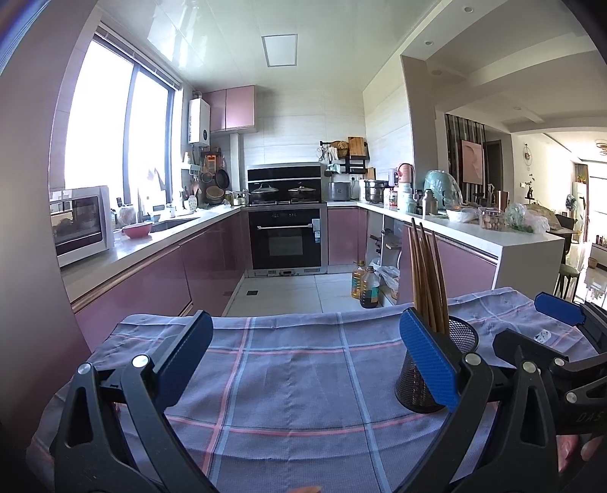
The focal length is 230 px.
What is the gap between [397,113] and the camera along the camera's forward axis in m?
1.78

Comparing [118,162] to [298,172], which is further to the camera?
[298,172]

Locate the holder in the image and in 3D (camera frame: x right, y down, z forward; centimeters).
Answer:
(461,336), at (18.7, 11.0, 21.9)

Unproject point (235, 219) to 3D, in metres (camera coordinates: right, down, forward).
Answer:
(-0.712, -0.254, 2.277)

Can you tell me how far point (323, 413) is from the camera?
0.724ft

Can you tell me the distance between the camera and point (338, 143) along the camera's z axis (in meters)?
2.68

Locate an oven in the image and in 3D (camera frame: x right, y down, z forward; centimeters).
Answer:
(286, 239), at (-19.8, -5.7, 244.4)

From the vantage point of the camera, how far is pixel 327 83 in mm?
2356

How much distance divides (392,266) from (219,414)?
1702 millimetres

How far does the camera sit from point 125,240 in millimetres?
840

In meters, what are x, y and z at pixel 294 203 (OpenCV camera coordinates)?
(-0.117, -0.421, 2.372)

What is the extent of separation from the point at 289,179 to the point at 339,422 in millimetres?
2611

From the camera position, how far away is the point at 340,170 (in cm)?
277.9

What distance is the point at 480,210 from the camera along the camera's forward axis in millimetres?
835

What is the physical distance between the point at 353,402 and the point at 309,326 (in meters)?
0.18

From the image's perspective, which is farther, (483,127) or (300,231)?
(483,127)

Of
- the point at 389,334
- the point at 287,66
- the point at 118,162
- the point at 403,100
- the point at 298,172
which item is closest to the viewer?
the point at 389,334

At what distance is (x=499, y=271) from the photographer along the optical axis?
1.880ft

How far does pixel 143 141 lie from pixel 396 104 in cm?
226.3
